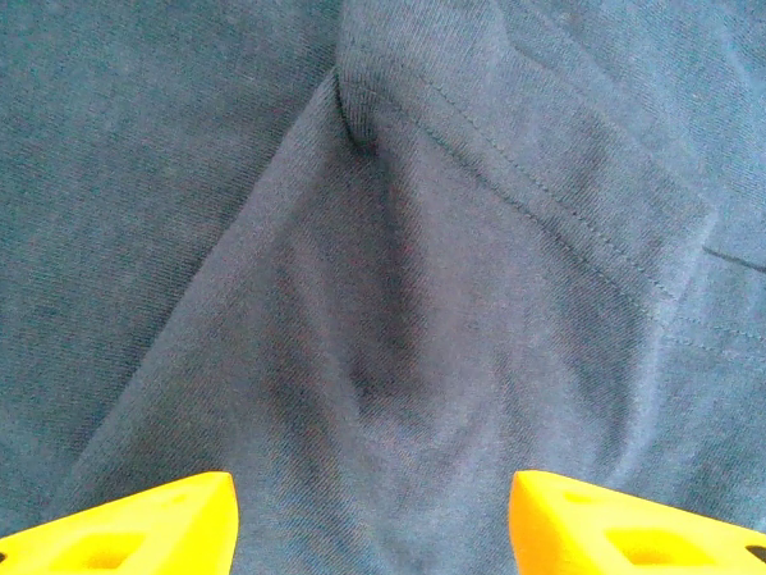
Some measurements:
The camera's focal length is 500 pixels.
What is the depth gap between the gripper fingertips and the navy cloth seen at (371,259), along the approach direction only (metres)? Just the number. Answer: 0.039
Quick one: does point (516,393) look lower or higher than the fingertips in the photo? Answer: higher
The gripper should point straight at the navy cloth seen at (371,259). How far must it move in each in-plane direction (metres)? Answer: 0.000 left and 0.033 up
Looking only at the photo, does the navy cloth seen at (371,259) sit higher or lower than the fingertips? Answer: higher
